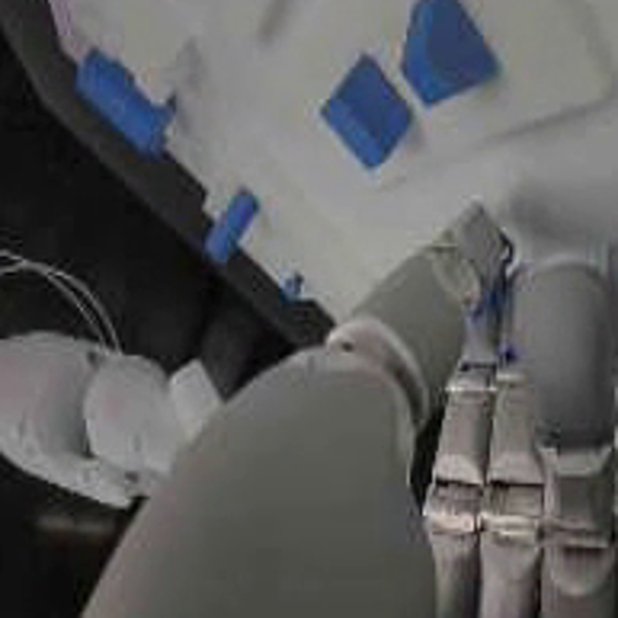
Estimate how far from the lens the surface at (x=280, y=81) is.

169 millimeters

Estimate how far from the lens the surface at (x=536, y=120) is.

93 millimeters

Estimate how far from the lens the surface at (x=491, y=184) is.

131 millimeters

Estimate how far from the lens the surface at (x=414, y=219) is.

178 millimeters

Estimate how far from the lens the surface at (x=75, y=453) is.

359 millimeters

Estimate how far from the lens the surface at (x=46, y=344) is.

373 millimeters

